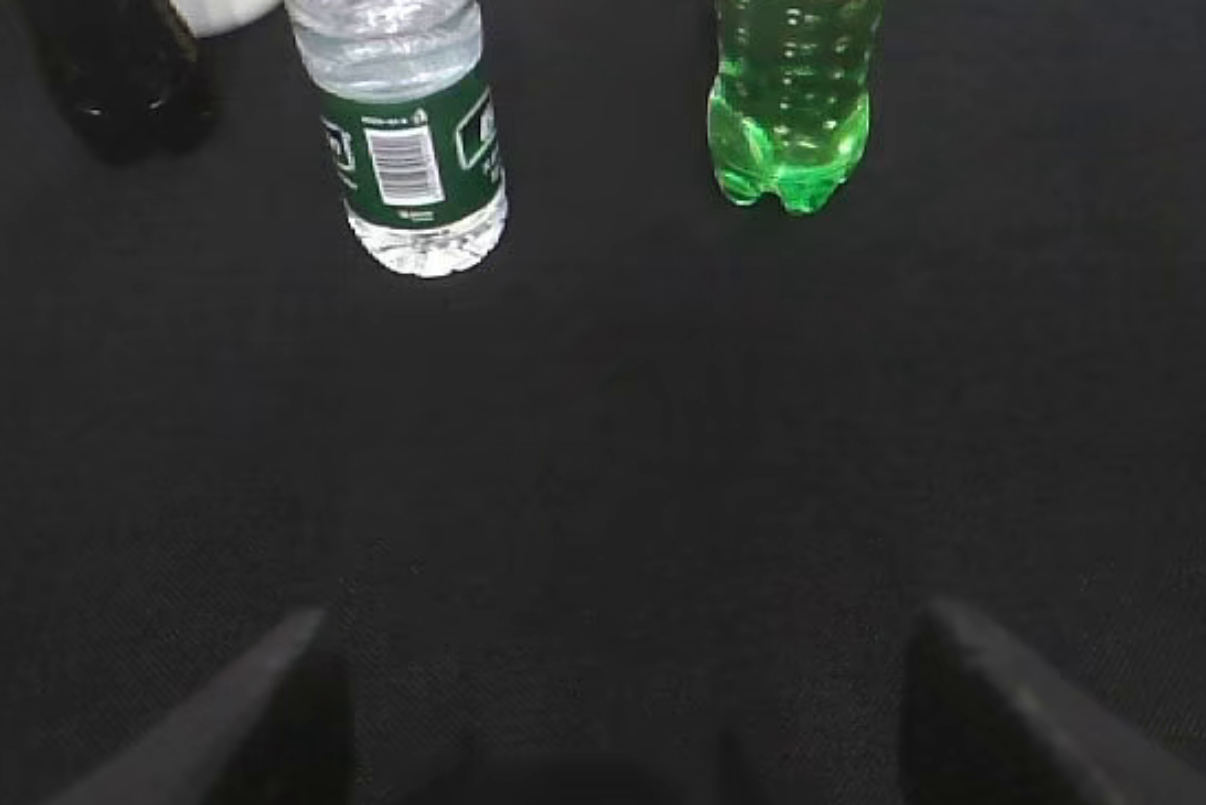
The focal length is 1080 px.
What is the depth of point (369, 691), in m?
0.288
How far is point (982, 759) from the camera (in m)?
0.099
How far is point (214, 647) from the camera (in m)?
0.295
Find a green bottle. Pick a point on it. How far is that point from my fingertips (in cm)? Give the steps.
Where the fingertips would meet: pixel (631, 689), depth ≈ 12.1 cm
Green bottle: pixel (797, 87), depth ≈ 36.7 cm
Forward = object depth - fingertip depth = 36.7 - 12.1 = 24.6 cm
Right of the fingertips ≈ 5.4 cm
Down from the fingertips ≈ -15.2 cm
Distance = √(forward² + right² + down²) = √(24.6² + 5.4² + (-15.2)²) = 29.4 cm
